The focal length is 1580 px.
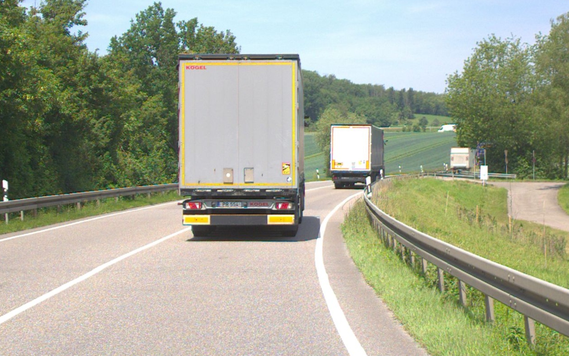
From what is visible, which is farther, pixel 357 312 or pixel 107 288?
pixel 107 288

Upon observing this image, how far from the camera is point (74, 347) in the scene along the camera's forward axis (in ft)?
44.5

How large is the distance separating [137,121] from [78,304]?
57.8 meters

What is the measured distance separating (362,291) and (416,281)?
2.36 feet

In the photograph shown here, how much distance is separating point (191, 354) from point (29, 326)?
9.24 ft

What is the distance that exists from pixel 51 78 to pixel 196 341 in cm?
4260

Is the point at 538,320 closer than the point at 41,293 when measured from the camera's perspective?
Yes

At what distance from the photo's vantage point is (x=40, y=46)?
55.8 m

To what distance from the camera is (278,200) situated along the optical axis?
107 feet

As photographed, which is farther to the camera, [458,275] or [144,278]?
[144,278]

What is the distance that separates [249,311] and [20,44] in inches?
1201

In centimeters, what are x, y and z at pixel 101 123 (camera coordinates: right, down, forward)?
(-747, -222, 6422)

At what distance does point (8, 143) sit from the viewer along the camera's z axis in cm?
5405

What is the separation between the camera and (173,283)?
833 inches

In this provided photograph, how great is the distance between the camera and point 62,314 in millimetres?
16627

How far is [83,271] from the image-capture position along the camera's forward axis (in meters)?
23.2

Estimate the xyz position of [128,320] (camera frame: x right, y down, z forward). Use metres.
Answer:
(-1.60, 1.45, 16.08)

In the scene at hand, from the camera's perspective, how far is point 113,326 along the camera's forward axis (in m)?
15.5

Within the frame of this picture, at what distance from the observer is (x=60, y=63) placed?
56.3 metres

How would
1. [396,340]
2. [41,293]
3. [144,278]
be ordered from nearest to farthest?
[396,340], [41,293], [144,278]

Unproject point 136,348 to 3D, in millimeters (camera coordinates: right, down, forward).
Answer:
(-1275, 1463, 13573)

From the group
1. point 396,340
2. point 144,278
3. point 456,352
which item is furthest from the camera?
point 144,278

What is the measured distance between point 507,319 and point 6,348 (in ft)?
14.4
